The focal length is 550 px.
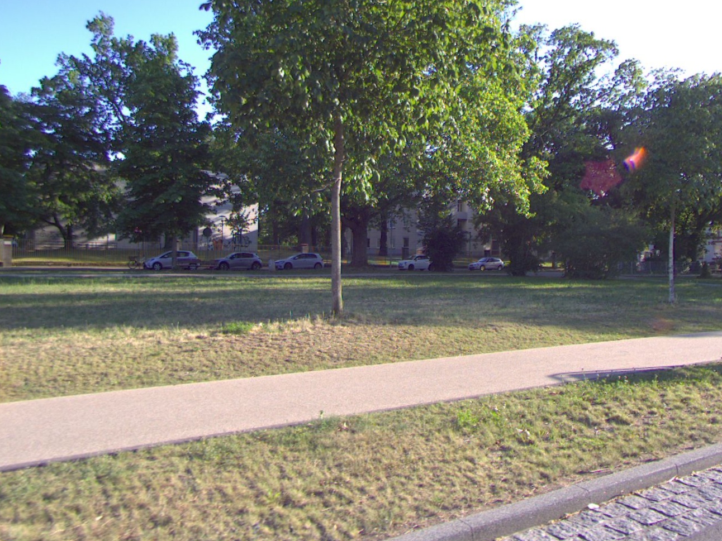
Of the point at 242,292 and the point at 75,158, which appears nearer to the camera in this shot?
the point at 242,292

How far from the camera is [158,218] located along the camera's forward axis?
1112 inches

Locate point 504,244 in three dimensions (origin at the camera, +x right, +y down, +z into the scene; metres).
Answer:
(8.50, -1.51, 32.37)

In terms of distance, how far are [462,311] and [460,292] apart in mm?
4499

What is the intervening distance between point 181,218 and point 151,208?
3.12m

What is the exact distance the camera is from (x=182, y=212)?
99.2 ft

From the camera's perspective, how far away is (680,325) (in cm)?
1128

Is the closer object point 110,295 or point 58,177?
point 110,295

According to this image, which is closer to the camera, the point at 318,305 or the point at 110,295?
the point at 318,305

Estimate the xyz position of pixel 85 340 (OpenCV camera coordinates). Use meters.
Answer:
(-3.42, 0.83, 6.92)

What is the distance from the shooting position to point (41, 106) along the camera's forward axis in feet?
145

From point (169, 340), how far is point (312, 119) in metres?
4.00

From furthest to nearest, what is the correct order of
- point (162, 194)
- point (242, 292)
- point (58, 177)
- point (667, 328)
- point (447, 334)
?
point (58, 177)
point (162, 194)
point (242, 292)
point (667, 328)
point (447, 334)

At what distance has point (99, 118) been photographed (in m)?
48.0

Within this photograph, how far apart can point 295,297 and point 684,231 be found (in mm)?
49997

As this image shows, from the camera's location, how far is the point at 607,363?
729cm

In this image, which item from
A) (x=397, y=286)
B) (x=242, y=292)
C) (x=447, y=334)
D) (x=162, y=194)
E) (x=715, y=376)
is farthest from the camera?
(x=162, y=194)

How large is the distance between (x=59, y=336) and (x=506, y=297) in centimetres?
1075

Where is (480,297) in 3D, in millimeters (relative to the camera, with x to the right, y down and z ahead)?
(3134, 669, 14322)

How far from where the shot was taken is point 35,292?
13476mm

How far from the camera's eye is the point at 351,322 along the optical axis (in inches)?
343

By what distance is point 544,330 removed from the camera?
9519mm

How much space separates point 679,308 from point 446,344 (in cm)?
800
